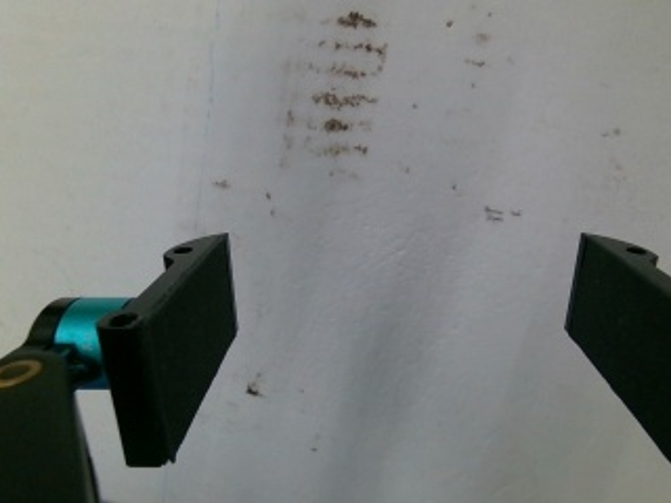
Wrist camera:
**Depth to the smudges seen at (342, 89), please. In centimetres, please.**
20.4 cm.

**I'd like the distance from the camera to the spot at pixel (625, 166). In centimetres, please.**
18.5 cm.

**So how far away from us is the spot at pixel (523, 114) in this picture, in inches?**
7.5 in.

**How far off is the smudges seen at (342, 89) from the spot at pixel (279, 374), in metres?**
0.139 m.

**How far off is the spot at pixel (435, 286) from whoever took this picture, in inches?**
8.1 in.

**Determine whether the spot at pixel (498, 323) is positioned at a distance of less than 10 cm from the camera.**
No.

